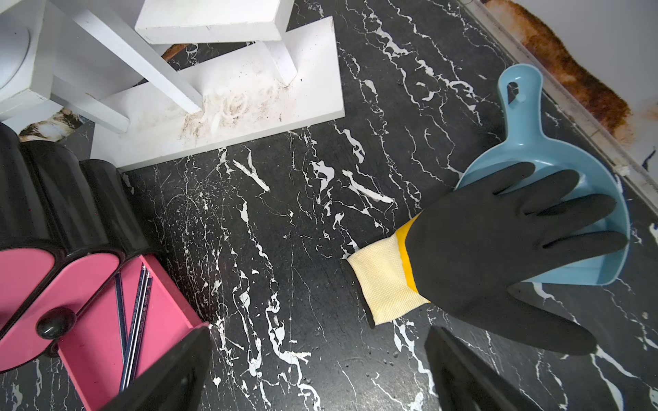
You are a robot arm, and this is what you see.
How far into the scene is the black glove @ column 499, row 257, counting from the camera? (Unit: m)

~0.216 m

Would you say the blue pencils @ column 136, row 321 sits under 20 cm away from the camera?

No

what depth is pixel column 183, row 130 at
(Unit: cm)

~37.5 cm

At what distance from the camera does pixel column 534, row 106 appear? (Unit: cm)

~22.9 cm

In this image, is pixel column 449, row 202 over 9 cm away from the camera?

Yes

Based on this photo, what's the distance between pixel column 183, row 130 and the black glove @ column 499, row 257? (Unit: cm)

~45.1 cm

